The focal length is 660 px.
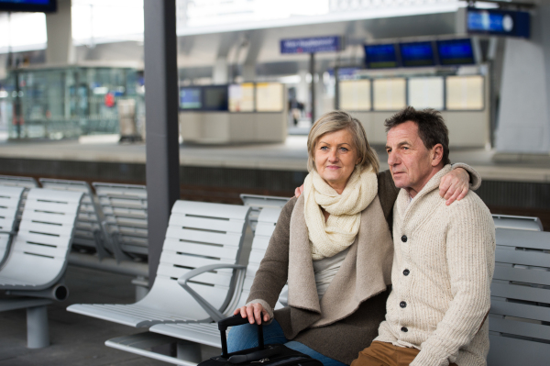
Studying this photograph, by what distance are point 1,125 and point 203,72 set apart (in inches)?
662

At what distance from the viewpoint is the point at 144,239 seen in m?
5.30

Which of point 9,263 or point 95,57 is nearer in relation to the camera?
point 9,263

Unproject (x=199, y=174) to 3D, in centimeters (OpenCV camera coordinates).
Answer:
(-148, -16, 1296)

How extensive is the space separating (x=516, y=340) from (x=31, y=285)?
292 centimetres

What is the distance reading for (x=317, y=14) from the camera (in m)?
22.5

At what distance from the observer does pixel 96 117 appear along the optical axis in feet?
87.4

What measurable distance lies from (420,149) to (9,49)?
84.0ft

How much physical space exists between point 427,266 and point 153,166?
2444 millimetres

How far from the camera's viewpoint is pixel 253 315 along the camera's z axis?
2.65 m

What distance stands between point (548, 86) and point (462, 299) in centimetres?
1195

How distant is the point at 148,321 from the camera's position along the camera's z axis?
3389mm

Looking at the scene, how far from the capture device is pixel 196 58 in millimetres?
34500

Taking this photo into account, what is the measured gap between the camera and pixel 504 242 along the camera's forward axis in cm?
290

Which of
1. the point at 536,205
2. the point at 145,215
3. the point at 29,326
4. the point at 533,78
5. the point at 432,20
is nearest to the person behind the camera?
the point at 29,326

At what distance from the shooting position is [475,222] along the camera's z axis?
7.52 feet

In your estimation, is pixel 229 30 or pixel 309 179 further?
pixel 229 30

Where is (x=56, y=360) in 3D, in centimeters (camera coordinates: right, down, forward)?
(-141, 114, 426)

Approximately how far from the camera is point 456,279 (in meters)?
2.28

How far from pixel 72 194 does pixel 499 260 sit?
2927 mm

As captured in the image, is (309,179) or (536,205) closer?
(309,179)

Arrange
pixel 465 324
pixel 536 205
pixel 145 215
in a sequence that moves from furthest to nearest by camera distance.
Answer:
pixel 536 205 > pixel 145 215 > pixel 465 324

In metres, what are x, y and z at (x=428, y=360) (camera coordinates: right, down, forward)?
(0.52, 0.60, 2.24)
